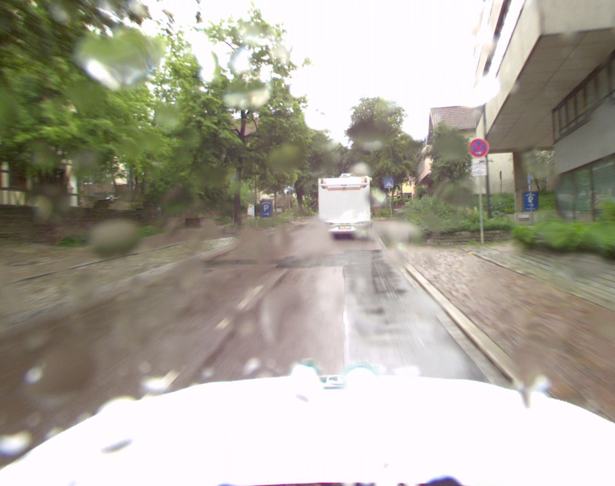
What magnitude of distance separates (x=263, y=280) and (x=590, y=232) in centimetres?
606

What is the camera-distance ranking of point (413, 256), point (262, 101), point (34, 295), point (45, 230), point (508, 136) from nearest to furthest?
point (34, 295), point (413, 256), point (45, 230), point (262, 101), point (508, 136)

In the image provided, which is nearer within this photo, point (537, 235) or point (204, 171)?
point (537, 235)

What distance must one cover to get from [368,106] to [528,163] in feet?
50.6

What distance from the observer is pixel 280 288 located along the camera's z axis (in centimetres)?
862

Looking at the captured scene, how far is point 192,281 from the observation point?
9829 millimetres

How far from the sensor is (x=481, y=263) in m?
10.5

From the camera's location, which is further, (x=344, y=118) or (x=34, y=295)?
(x=344, y=118)

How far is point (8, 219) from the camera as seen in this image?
17869mm

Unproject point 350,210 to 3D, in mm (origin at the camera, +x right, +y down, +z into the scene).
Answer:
(1815, -1389, 19465)

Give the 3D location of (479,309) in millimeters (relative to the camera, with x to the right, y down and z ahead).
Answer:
(2305, 867, 6237)

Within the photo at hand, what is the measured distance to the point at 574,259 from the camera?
8184 millimetres

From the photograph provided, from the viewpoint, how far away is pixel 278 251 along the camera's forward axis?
15.4 meters

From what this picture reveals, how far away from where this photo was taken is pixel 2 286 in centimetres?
1006

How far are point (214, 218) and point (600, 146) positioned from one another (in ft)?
86.0

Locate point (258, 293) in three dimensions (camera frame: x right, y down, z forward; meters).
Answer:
(-0.82, 0.83, 8.18)

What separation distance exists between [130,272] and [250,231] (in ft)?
48.3

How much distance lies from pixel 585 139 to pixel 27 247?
67.4 feet

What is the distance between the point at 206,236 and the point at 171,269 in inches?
455

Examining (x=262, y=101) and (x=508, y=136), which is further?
(x=508, y=136)

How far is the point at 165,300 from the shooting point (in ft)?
26.2

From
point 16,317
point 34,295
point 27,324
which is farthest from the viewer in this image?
point 34,295

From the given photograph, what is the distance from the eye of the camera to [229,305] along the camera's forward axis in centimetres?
727
